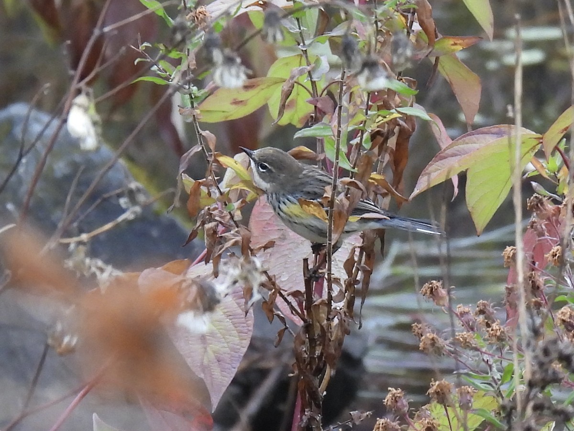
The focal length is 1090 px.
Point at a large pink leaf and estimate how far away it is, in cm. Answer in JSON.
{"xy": [463, 155], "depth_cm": 58.1}
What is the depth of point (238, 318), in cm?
58.7
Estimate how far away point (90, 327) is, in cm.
51.3
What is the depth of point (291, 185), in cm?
86.7
